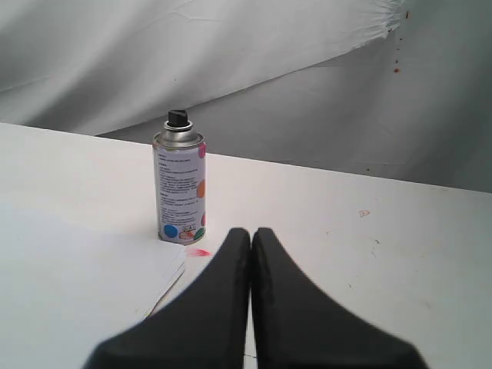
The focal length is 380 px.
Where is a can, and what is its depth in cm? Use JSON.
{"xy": [180, 147], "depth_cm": 42.3}
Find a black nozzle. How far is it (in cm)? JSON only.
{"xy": [177, 117], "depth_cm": 43.1}
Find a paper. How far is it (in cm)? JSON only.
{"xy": [78, 284], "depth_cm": 41.2}
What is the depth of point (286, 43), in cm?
96.2
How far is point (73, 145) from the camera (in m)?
0.781
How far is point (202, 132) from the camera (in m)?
1.118
